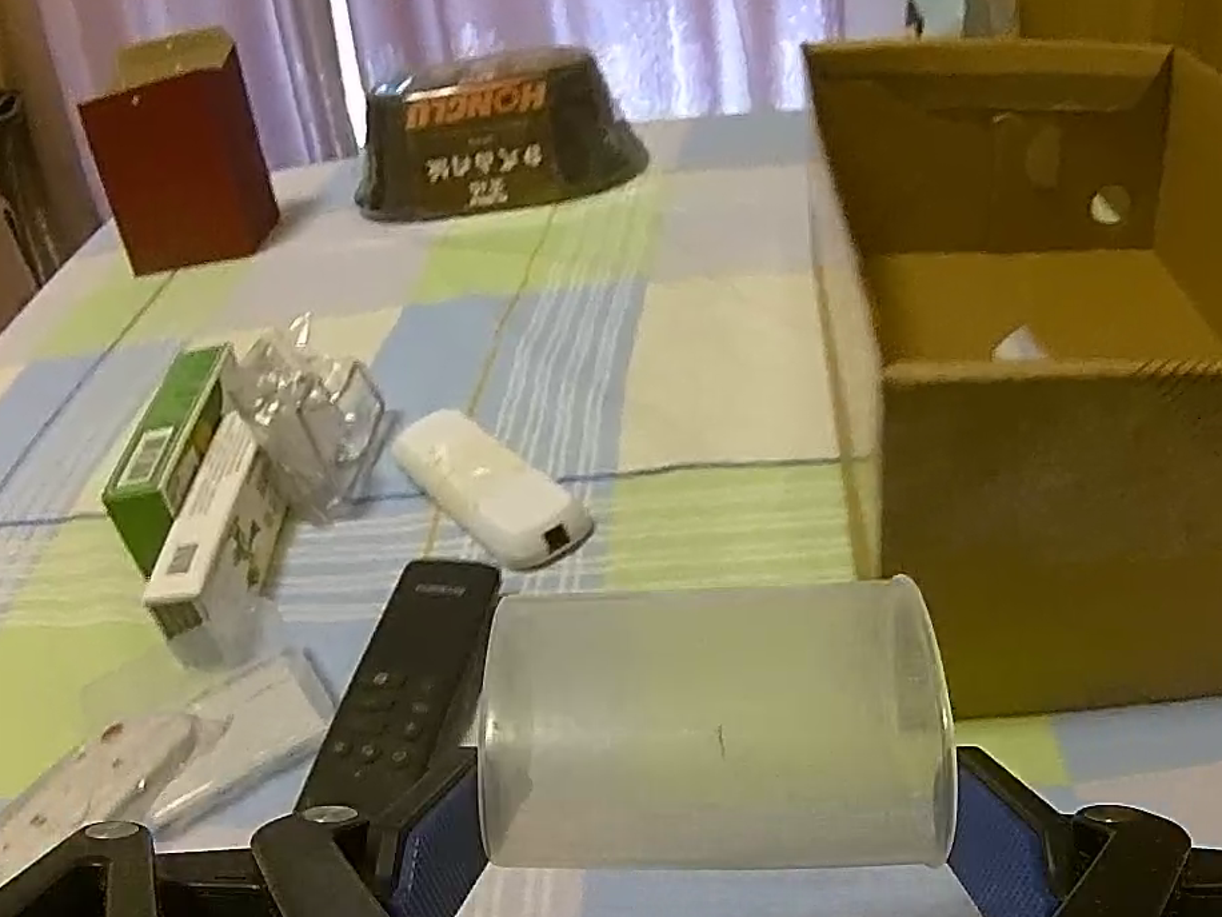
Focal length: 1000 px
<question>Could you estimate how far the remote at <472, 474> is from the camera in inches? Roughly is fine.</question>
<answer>16</answer>
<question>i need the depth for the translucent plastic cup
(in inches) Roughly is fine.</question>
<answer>5</answer>
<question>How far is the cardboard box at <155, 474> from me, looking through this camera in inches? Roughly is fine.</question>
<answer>14</answer>
